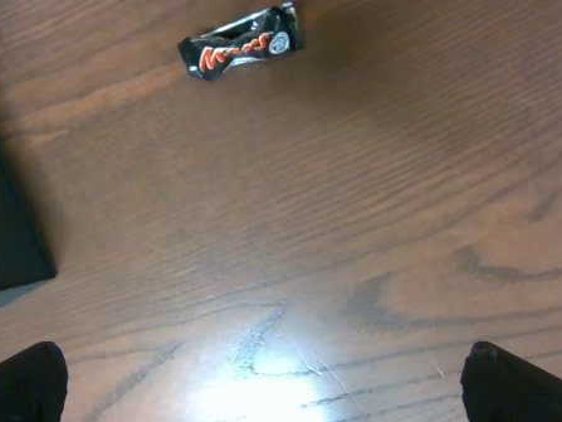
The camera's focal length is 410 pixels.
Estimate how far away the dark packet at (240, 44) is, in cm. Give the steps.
Physical size ≈ 8.1 cm
Edge pixels: (185, 63), (298, 24)
Apparent size = √((298 - 185)² + (63 - 24)²) = 120 px
Depth = focal length × physical size / apparent size = 410 × 8.1 / 120 = 27.7 cm
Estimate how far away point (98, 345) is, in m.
0.31
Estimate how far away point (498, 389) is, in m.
0.08
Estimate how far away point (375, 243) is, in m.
0.28
